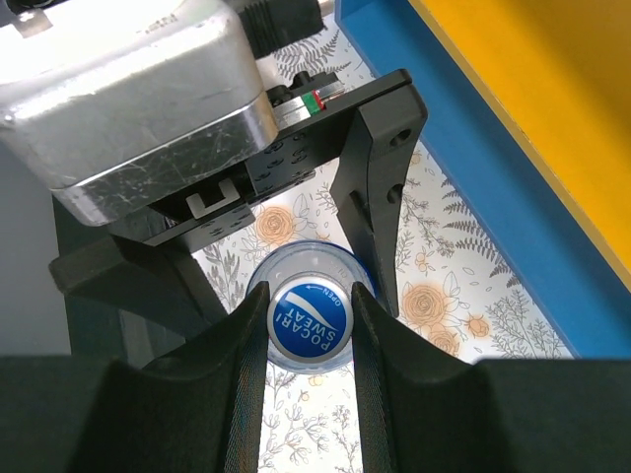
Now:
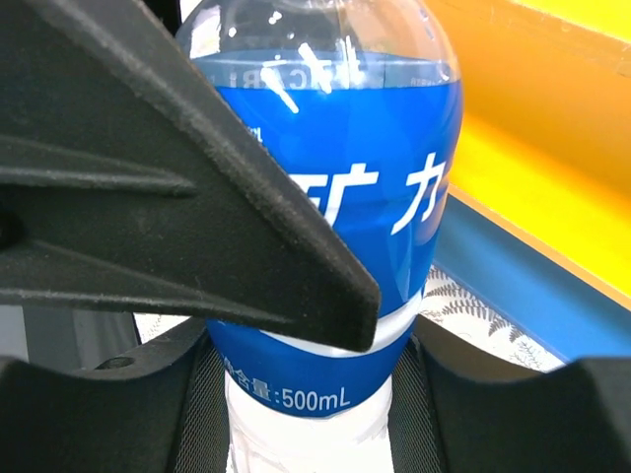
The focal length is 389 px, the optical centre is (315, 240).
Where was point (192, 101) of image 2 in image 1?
moved
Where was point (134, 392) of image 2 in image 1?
on the gripper
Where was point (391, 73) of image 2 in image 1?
out of view
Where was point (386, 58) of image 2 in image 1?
out of view
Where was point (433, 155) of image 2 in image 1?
out of view
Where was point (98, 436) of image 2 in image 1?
on the gripper
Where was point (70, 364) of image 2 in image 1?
on the gripper
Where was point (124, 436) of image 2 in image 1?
on the gripper
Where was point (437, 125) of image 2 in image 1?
out of view
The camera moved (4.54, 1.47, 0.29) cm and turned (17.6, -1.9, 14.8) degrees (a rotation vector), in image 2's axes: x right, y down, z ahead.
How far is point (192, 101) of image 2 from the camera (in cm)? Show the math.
In image 1: it moved, so can't triangulate
Estimated depth ≈ 4.8 cm
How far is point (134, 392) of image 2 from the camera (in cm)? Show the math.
In image 1: it moves with the camera, so can't triangulate
Estimated depth ≈ 8.9 cm
